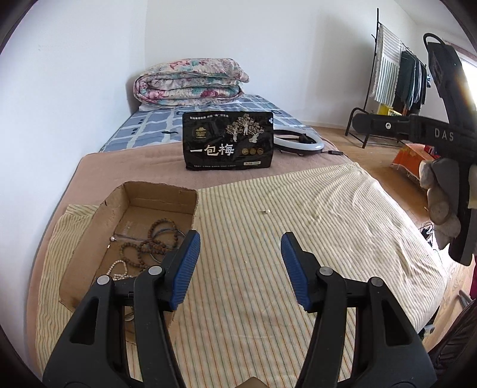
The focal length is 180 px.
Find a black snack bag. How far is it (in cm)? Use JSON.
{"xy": [217, 139], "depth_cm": 45.2}
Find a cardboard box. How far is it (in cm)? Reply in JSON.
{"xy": [134, 205], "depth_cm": 33.8}
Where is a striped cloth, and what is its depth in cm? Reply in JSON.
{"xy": [242, 322], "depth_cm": 20.0}
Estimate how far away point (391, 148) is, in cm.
180.7
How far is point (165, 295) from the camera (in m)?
0.064
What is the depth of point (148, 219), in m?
0.318
